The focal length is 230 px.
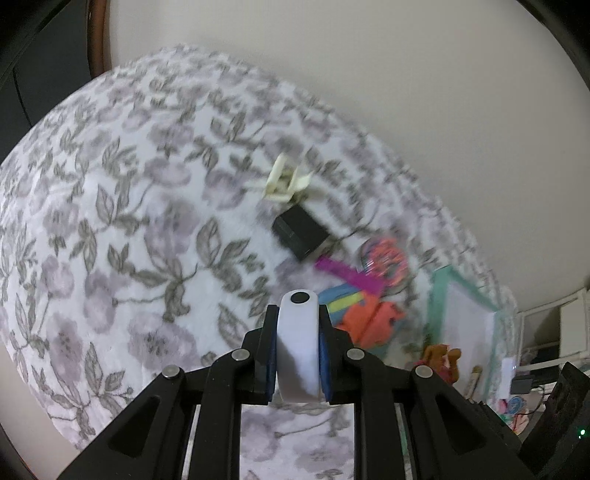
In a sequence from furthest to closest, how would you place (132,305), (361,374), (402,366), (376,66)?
(376,66), (402,366), (132,305), (361,374)

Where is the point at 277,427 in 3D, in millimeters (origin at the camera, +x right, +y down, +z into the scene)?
(-17, 176, 181)

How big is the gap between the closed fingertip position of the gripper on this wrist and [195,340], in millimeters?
120

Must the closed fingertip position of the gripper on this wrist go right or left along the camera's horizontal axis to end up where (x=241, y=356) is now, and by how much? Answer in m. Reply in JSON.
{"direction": "left", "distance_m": 0.019}

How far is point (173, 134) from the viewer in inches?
10.06

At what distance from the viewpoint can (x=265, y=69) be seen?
0.386 meters

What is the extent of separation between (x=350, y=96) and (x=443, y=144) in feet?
0.688

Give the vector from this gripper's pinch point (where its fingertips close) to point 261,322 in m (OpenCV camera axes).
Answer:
(-0.032, 0.033, 0.086)

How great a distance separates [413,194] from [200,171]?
357 millimetres

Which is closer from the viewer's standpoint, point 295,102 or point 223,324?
point 223,324

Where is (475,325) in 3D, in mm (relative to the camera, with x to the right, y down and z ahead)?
(351, 138, 318)

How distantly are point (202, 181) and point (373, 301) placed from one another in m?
0.240

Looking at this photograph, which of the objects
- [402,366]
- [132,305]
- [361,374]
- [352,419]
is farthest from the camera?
[402,366]

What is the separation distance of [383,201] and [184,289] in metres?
0.301

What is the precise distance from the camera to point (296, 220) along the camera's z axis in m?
0.237

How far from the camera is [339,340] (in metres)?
0.091

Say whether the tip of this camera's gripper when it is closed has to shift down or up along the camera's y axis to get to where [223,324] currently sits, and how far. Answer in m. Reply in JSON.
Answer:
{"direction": "down", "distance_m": 0.033}

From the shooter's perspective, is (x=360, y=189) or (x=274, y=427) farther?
(x=360, y=189)

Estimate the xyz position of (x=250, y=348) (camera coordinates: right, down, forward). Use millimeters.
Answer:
(-18, 39, 86)

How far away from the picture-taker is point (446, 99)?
269 mm

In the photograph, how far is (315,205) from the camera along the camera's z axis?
0.936ft

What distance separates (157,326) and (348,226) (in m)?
0.253

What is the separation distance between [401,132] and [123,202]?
48.2 centimetres

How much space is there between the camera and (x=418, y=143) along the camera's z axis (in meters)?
0.365

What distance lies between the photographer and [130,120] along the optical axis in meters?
0.241

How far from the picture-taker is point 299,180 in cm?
26.2

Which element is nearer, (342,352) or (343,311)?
(342,352)
